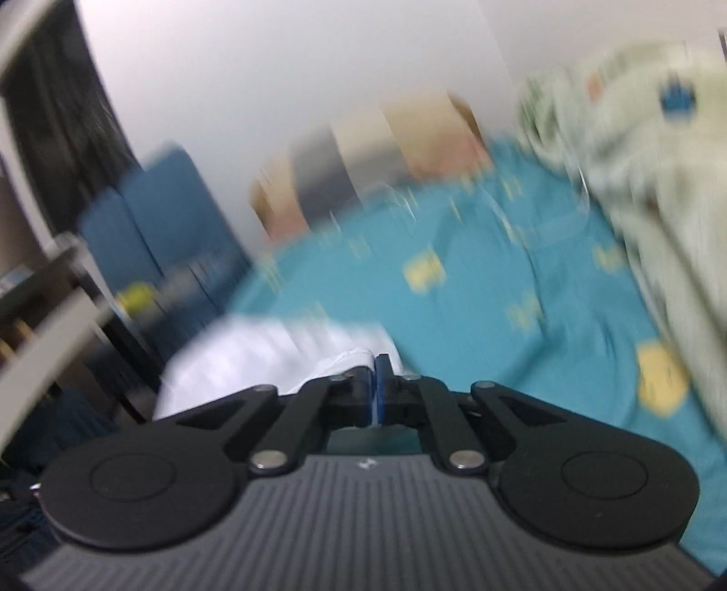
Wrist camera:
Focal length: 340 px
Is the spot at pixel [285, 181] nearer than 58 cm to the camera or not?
nope
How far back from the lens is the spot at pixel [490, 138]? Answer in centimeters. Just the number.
111.2
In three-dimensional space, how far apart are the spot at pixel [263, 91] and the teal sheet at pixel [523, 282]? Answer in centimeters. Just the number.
113.4
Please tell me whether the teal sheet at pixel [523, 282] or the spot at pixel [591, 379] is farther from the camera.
teal sheet at pixel [523, 282]
